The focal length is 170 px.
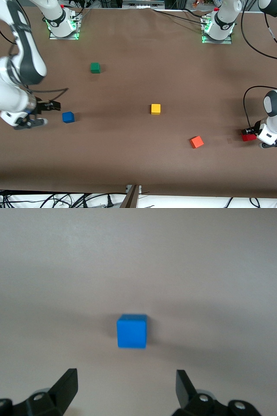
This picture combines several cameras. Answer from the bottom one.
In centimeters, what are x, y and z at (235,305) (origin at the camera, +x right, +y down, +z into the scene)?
(17.8, -1.4, 30.8)

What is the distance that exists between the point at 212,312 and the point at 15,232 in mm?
397

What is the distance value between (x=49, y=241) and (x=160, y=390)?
37.5cm

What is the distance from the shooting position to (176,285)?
1.009 feet

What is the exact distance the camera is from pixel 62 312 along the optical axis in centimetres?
33.9

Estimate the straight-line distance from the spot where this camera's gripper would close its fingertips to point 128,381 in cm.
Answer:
22.2

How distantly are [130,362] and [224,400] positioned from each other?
0.220 metres

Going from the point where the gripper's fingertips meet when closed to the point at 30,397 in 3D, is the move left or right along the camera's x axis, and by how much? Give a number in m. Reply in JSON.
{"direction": "left", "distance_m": 0.058}

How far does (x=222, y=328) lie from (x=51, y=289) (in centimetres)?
34.2

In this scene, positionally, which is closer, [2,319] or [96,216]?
[96,216]

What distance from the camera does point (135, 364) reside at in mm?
355

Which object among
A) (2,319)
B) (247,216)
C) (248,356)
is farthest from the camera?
(2,319)

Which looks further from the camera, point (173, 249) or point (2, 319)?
point (2, 319)

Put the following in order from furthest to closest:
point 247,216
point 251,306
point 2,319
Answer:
1. point 2,319
2. point 251,306
3. point 247,216

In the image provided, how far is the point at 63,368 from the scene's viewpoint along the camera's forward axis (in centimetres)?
37.1

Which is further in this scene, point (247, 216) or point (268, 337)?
point (268, 337)

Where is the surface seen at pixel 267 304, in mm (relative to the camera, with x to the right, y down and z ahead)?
(232, -16, 303)

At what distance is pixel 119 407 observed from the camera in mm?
385

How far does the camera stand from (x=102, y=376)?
1.209 feet

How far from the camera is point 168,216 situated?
0.922 feet

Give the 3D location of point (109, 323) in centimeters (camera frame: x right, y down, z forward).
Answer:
(-6.1, 2.2, 33.7)

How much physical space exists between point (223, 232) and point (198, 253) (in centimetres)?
5.1

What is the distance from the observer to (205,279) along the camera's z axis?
30.1cm

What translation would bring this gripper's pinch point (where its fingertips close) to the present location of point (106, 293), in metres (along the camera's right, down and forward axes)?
(-0.052, -0.096, 0.159)

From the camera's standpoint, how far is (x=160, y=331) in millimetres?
332

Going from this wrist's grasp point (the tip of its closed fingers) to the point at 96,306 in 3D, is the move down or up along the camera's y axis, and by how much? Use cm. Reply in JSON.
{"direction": "up", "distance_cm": 7.2}

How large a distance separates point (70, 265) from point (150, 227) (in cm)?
16.3
